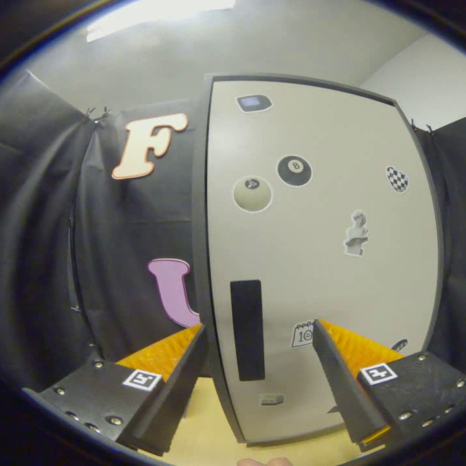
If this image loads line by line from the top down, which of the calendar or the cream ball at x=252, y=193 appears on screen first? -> the cream ball
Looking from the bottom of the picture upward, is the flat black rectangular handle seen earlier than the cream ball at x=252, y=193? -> yes
